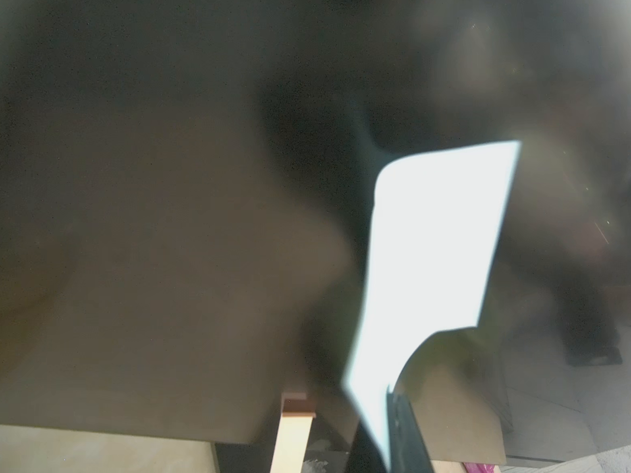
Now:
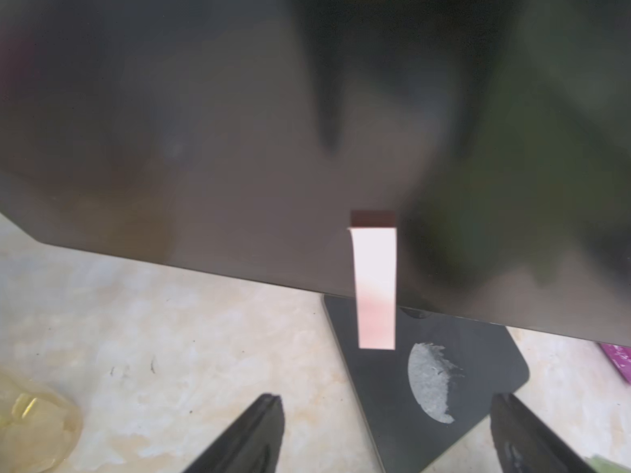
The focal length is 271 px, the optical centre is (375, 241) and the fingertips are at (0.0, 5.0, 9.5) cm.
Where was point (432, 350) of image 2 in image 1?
[315, 467]
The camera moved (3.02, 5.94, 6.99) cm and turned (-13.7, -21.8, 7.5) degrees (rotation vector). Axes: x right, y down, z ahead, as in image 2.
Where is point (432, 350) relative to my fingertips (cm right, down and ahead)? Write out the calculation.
Match in image 1: (315, 467)
Lens distortion: small, but non-square pixels can throw off triangulation
Depth ≈ 33.5 cm
Right of the camera ≈ 7.0 cm
Down from the camera ≈ 12.6 cm
From the fingertips = (right, down, depth) - fingertips = (7.0, 12.6, 33.5) - (0.0, 5.0, 9.5) = (7.0, 7.6, 24.0) cm
Between the fingers? no
